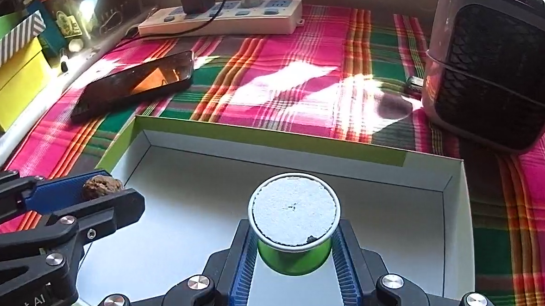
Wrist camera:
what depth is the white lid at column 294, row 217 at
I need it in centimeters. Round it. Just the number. 10
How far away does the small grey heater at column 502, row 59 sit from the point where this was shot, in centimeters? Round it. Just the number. 15
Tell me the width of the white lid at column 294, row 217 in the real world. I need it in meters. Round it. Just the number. 0.03
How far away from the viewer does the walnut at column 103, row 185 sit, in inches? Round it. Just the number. 5
